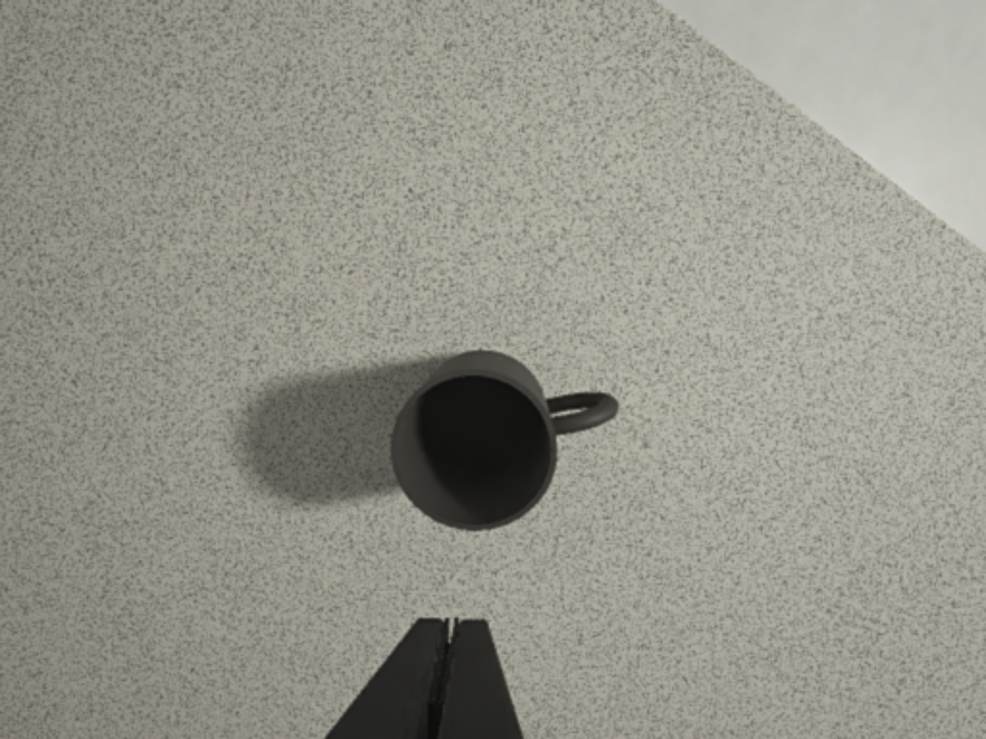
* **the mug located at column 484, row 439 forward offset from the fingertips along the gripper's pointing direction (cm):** 24
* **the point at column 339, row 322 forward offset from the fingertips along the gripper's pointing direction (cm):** 24
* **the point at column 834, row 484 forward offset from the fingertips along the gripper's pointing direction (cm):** 24
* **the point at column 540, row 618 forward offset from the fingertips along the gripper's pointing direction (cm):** 25
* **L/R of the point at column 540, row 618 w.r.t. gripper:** right
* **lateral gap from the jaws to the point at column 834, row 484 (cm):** right by 21
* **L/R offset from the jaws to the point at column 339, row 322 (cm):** left by 9
